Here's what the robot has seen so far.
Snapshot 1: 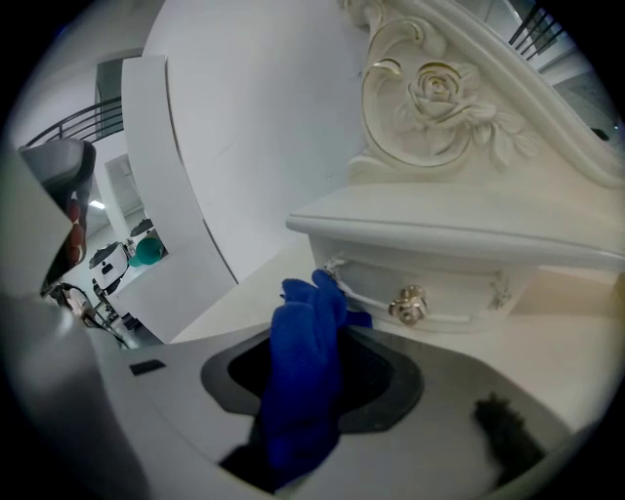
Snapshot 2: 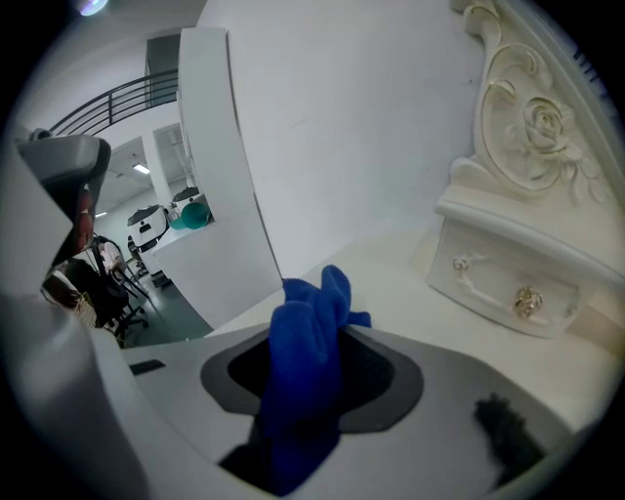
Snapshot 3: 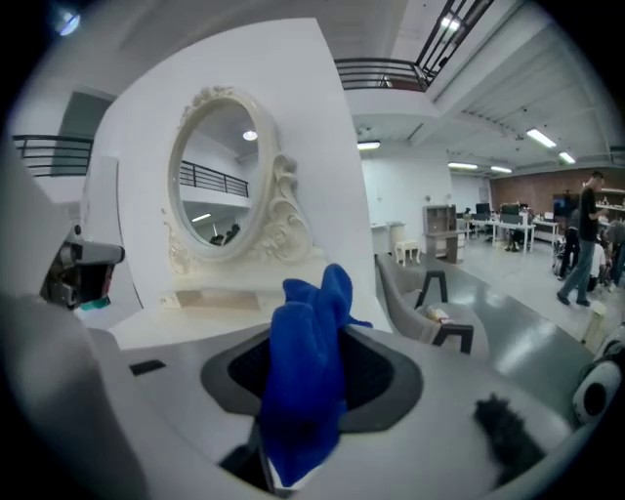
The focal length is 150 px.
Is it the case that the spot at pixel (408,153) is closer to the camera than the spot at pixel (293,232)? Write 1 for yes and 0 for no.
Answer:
0
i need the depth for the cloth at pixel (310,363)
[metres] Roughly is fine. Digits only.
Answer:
0.07
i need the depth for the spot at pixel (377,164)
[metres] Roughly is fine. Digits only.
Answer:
2.68
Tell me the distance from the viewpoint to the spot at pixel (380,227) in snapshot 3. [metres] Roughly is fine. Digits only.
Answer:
2.71
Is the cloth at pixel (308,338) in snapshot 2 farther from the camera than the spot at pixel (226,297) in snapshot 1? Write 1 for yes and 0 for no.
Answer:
0
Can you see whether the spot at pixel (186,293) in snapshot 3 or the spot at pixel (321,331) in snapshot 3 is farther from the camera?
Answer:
spot at pixel (186,293) in snapshot 3
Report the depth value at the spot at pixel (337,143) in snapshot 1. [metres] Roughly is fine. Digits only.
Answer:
0.19
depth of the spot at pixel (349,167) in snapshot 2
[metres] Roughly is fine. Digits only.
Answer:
0.29
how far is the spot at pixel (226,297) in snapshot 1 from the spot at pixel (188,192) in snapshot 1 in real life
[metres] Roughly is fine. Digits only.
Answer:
0.75
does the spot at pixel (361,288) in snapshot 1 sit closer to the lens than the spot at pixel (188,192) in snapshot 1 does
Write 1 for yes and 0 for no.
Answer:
1
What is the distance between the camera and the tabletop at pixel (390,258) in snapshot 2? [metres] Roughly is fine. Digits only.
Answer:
0.19
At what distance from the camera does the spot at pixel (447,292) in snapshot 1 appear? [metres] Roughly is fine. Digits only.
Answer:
0.07
